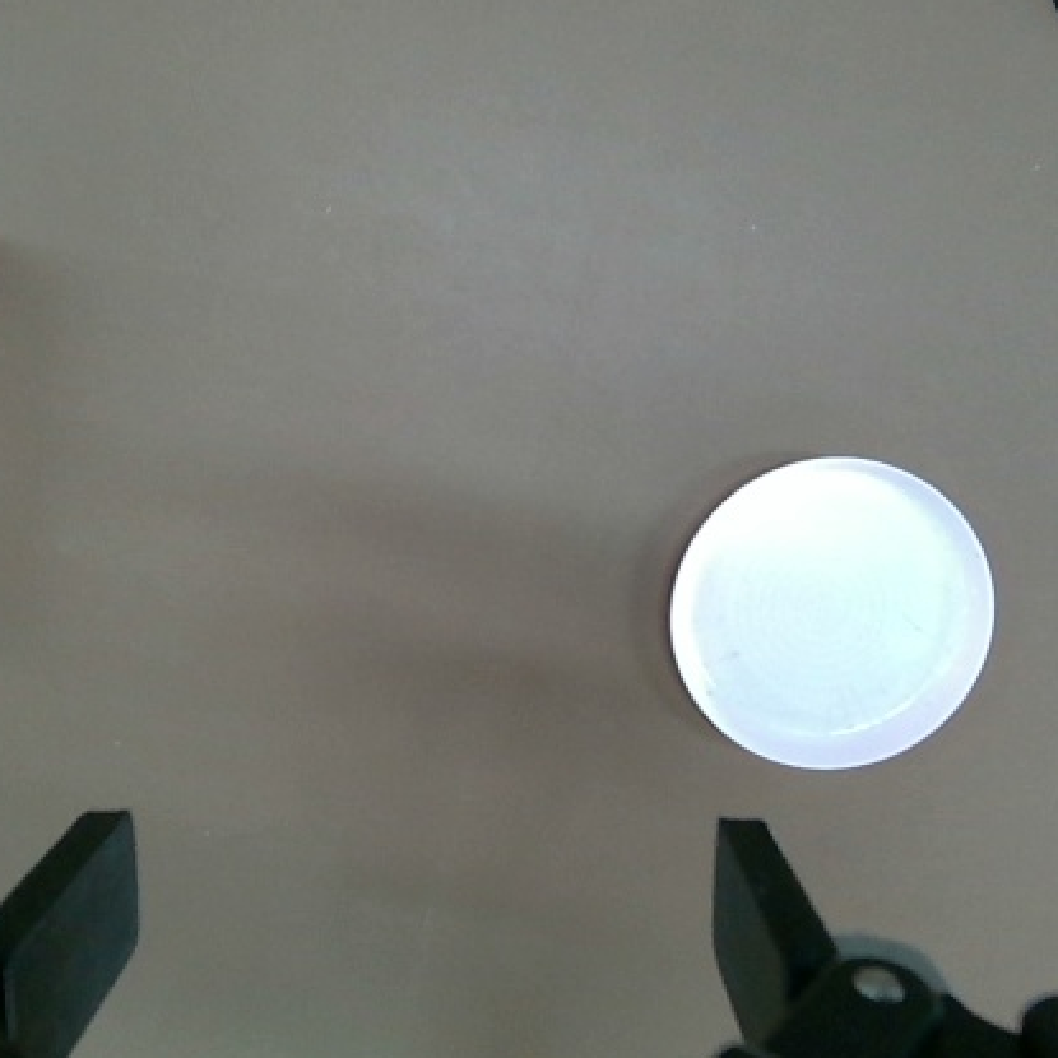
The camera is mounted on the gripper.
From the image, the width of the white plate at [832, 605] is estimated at 7.4 inches.
